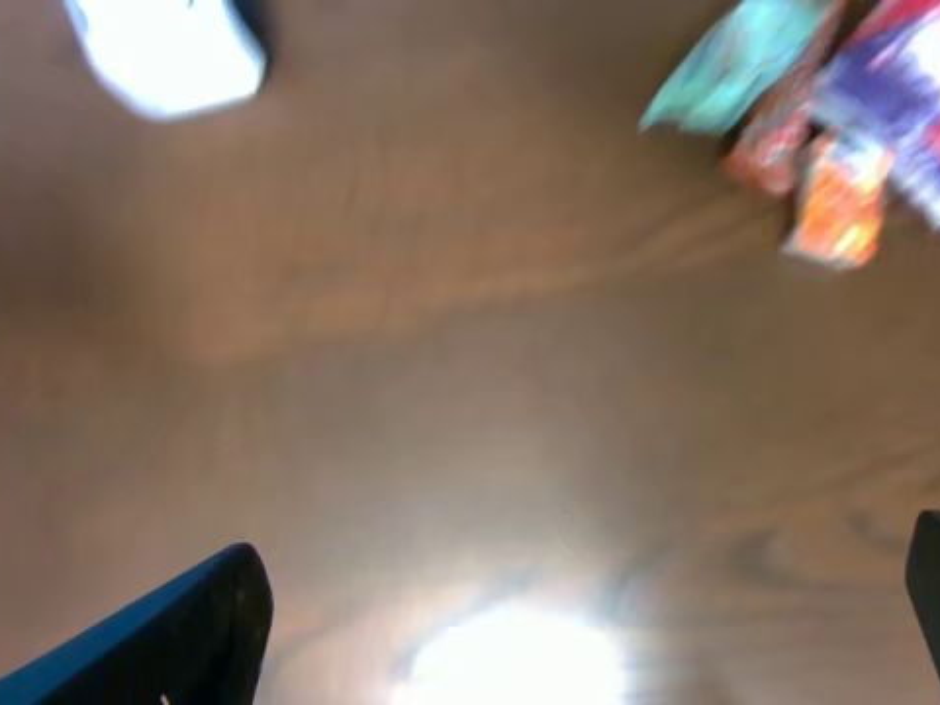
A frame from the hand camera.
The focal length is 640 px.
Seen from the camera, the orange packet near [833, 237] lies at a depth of 15.8 inches.
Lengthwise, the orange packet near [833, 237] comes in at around 3.3 inches.
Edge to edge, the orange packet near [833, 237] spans 2.2 inches.
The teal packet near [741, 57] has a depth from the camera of 15.7 inches.
